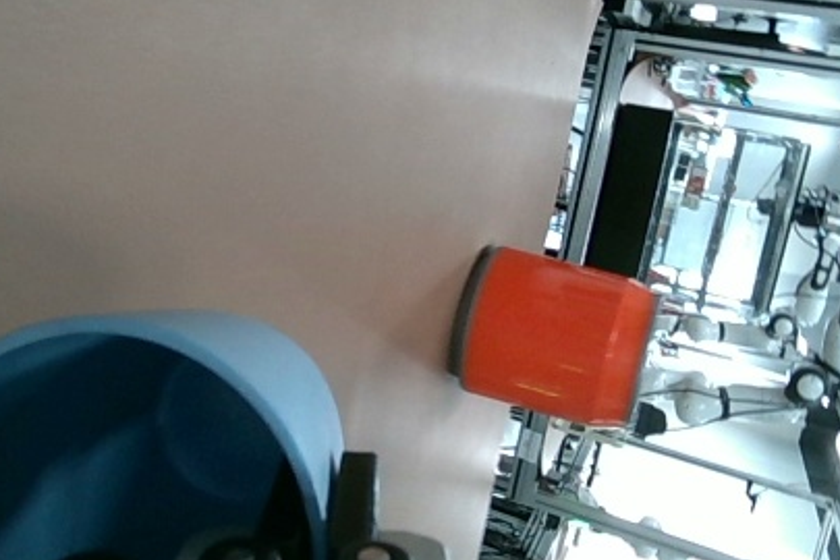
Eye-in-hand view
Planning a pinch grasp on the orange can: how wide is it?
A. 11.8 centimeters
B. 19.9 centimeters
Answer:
B
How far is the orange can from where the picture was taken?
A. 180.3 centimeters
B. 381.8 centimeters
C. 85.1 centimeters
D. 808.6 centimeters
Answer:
C
